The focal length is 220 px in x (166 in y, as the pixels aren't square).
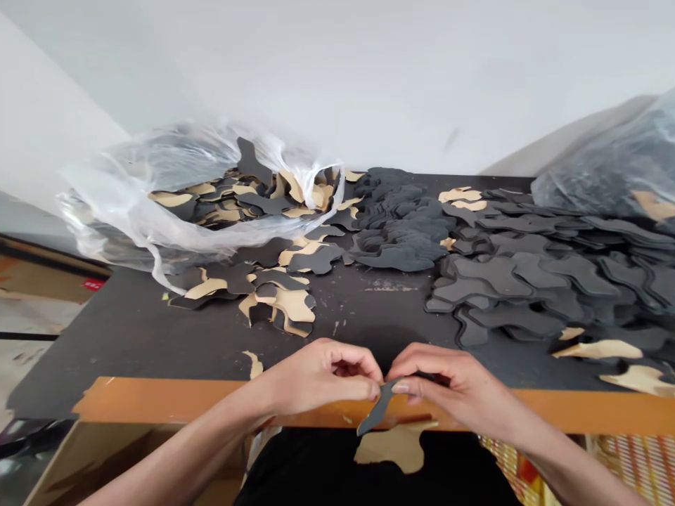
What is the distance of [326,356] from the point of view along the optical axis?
207 millimetres

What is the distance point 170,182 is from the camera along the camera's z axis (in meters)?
0.296

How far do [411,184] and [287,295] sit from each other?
33.9cm

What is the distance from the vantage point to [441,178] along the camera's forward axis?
0.503 meters

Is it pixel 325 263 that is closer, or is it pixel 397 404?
pixel 397 404

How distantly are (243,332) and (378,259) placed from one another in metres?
0.226

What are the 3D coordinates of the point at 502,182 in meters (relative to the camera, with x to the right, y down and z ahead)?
(0.392, -0.221, 0.494)

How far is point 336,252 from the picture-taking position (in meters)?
0.363

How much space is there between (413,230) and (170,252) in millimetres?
350

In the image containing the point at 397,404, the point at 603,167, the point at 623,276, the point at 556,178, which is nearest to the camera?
the point at 397,404

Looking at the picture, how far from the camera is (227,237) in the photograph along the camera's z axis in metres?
0.316

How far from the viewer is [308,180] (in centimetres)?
34.4

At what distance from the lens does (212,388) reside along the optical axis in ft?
0.886

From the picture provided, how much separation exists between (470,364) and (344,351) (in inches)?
4.61

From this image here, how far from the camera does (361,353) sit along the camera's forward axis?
21.5 cm

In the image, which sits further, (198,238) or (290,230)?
(290,230)

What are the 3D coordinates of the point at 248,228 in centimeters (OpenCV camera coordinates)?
(-13.0, -4.8, 34.6)

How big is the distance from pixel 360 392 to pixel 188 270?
1.034ft

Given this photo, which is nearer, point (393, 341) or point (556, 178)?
point (393, 341)

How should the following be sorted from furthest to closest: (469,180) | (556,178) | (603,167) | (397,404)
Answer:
(469,180), (556,178), (603,167), (397,404)

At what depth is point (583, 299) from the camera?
23.6 cm

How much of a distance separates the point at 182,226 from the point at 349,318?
0.258 m

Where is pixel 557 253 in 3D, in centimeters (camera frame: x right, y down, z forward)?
(30.3, 0.1, 27.4)
